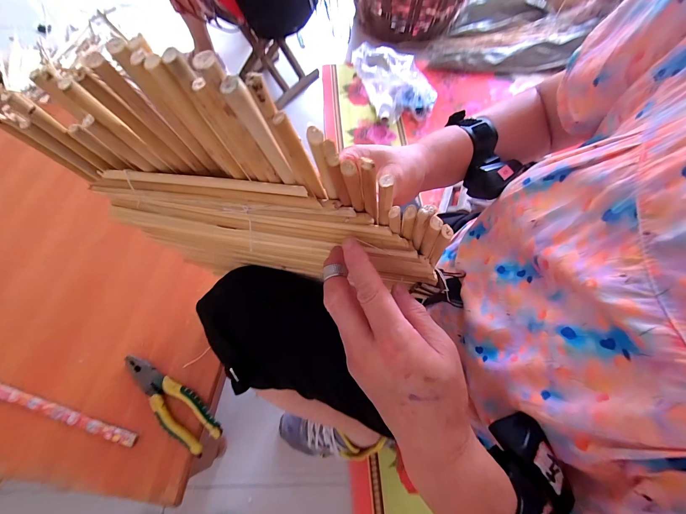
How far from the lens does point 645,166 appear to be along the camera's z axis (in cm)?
17.8

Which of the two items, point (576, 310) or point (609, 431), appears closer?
point (609, 431)

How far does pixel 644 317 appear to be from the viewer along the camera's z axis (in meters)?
0.158

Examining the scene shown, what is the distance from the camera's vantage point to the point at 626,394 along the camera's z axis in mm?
164

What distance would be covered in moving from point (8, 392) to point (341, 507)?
0.624 meters

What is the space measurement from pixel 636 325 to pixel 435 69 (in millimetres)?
1290

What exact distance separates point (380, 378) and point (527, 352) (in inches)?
5.10

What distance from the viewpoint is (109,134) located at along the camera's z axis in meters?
0.172

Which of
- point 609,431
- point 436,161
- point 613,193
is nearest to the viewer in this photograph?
point 609,431

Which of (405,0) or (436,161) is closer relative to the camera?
(436,161)

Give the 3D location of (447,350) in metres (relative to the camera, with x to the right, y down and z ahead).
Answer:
(0.071, 0.063, 0.195)

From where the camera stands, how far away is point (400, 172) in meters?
0.257

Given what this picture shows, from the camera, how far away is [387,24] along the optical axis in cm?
120.2

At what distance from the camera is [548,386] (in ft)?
0.681

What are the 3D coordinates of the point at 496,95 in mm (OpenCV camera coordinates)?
(612, -642, 1150)

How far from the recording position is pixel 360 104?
1079mm

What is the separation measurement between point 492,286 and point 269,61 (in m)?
1.135

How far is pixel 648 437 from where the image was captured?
152 mm

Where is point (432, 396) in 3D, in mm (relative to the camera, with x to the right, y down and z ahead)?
(56, 87, 180)

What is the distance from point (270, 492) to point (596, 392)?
0.628 metres

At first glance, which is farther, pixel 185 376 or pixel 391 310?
pixel 185 376

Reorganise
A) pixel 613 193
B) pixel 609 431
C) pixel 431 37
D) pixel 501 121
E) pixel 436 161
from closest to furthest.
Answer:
pixel 609 431, pixel 613 193, pixel 436 161, pixel 501 121, pixel 431 37

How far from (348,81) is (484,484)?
133.9 cm
